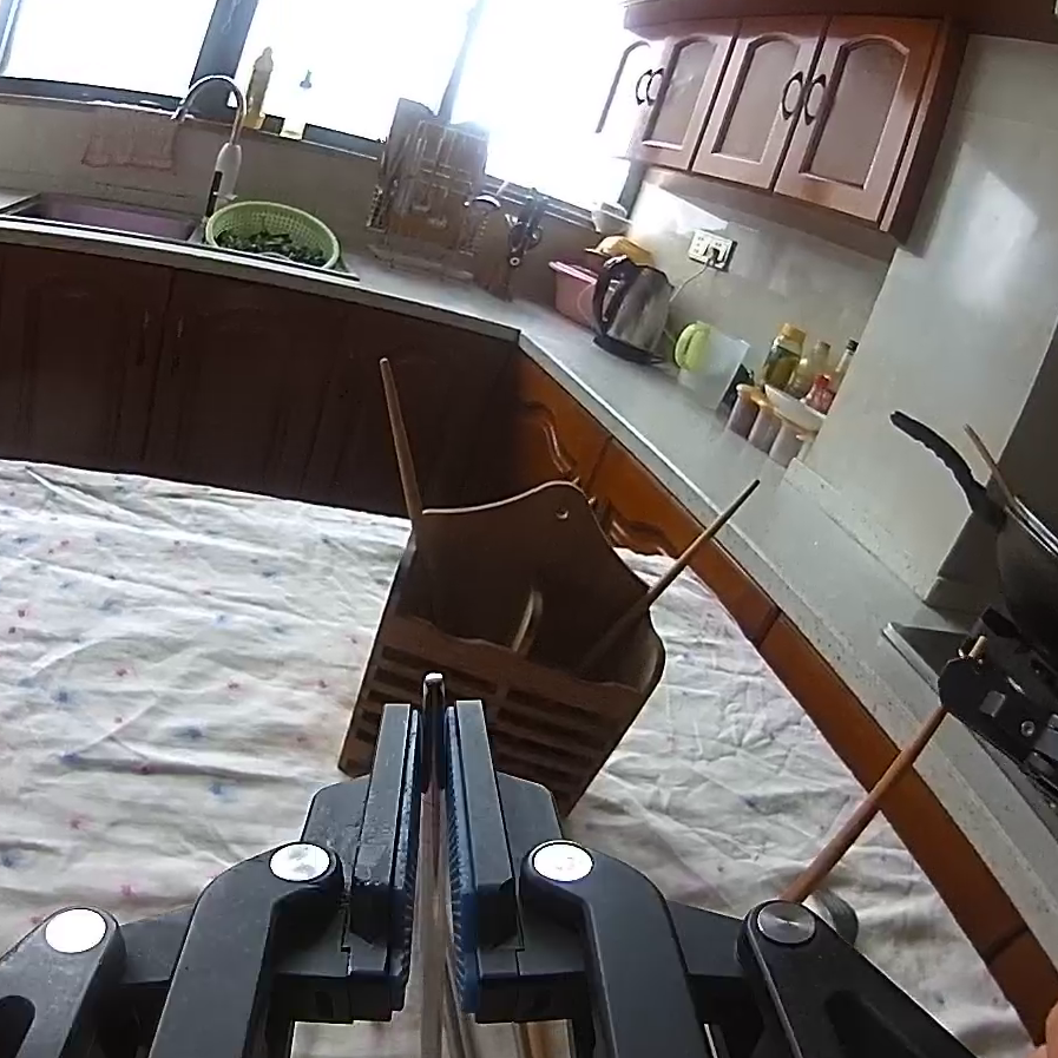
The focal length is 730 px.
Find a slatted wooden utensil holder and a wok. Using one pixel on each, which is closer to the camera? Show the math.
Slatted wooden utensil holder: at (501, 596), depth ≈ 40.7 cm
Wok: at (1038, 590), depth ≈ 57.3 cm
Compare the depths: 40.7 < 57.3
Closer: slatted wooden utensil holder
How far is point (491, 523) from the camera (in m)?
0.40
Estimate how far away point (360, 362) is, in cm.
144.4
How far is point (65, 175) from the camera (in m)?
1.54
